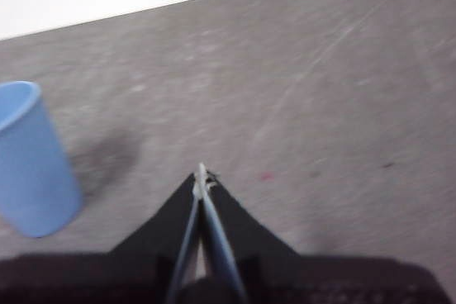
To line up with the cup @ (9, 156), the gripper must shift left.
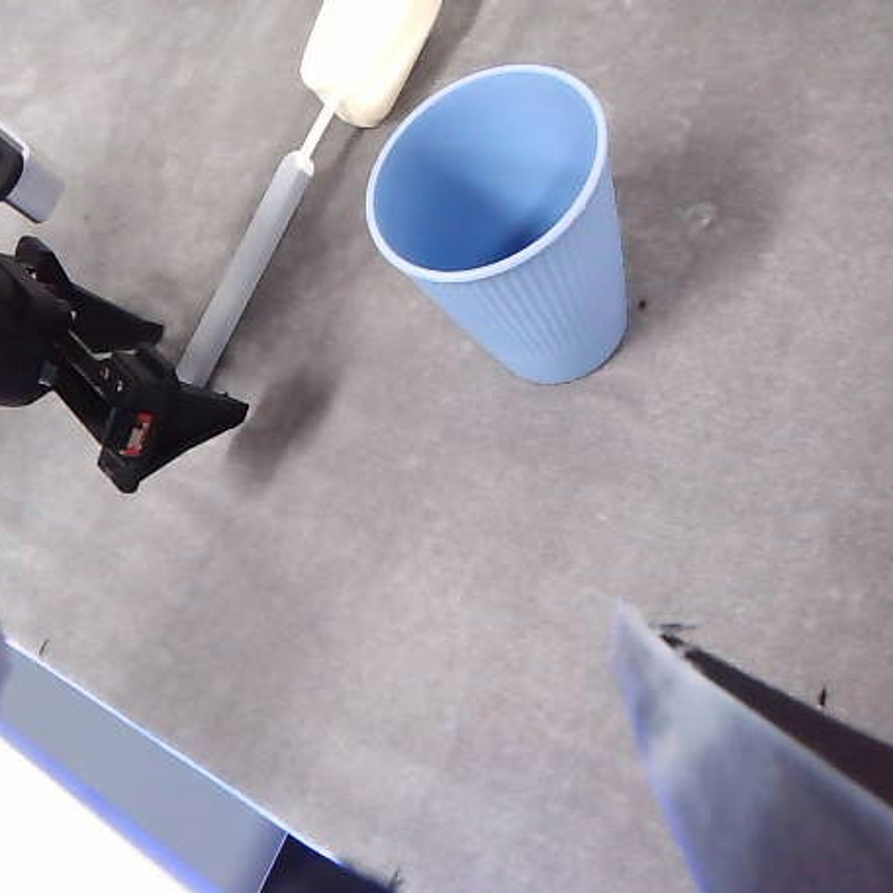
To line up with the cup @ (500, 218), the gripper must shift right.
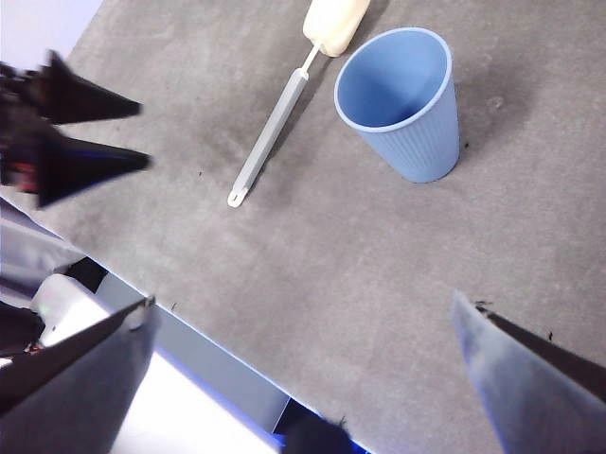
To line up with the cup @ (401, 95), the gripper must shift right.
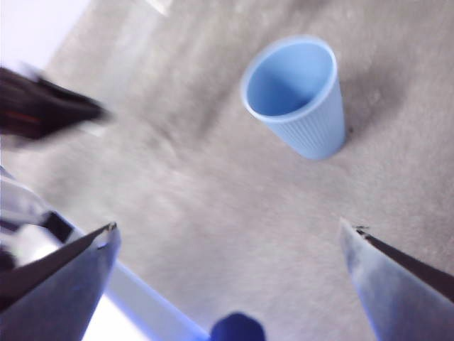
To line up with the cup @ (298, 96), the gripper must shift right.
